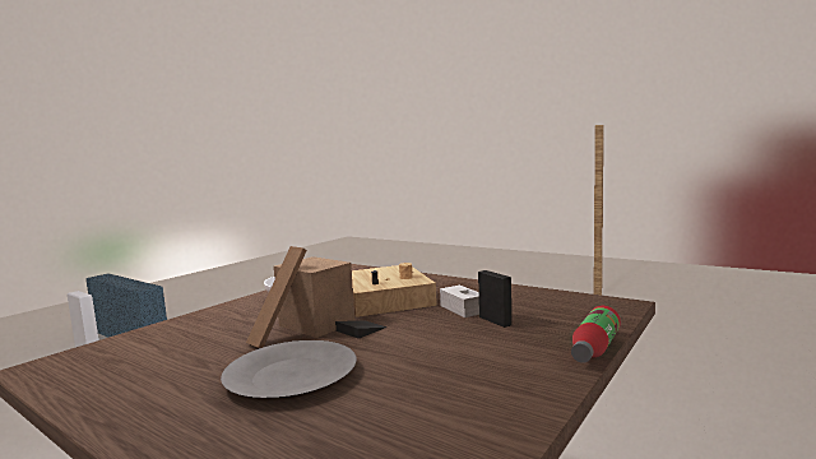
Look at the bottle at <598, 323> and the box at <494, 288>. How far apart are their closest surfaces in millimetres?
137 mm
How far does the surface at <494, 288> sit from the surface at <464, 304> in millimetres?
82 mm
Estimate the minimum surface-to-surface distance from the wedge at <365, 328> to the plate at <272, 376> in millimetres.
69 mm
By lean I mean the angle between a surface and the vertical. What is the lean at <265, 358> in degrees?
72 deg
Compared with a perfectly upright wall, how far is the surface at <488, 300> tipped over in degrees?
0 deg
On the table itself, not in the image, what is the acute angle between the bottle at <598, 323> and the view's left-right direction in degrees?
57 deg
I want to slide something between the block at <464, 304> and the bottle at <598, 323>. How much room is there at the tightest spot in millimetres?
215 mm
